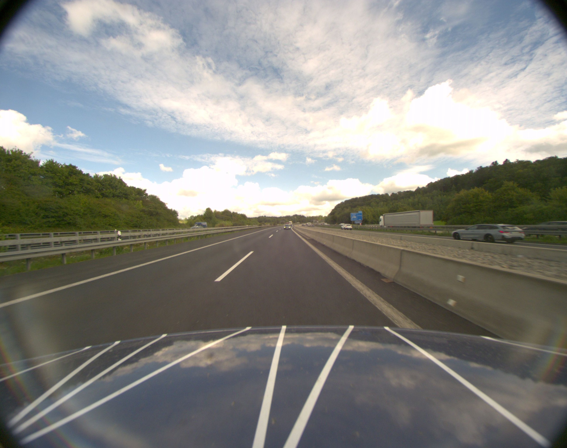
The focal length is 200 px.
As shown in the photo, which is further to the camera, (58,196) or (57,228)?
(58,196)

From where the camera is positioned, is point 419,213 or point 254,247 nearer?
point 254,247

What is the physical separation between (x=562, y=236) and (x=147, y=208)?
58.6m

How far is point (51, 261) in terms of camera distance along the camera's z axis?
9.71m

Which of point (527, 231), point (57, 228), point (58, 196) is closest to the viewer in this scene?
point (527, 231)

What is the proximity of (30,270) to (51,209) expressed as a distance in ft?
92.2

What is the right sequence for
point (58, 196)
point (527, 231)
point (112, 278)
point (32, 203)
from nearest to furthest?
1. point (112, 278)
2. point (527, 231)
3. point (32, 203)
4. point (58, 196)

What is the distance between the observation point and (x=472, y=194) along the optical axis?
139 feet

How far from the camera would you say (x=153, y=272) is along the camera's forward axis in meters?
7.29

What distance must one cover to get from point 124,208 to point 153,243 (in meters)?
31.4

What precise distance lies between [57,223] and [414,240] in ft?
135

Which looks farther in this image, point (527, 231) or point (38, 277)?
point (527, 231)

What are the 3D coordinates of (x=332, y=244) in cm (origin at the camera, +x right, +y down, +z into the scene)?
(289, 111, 1196)

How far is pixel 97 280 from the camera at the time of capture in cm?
637

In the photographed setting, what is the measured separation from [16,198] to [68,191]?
35.5ft

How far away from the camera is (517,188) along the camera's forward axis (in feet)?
114

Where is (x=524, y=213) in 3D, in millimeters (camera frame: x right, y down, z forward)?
(37956, -2042, 31455)

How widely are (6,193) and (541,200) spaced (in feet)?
245

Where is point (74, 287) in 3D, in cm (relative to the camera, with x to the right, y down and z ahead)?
(-608, 176, 576)

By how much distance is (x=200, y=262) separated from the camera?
8919 millimetres

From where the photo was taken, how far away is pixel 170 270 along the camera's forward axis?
7636 millimetres

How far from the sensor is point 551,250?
37.2 ft

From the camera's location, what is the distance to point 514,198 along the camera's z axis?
34.6 metres
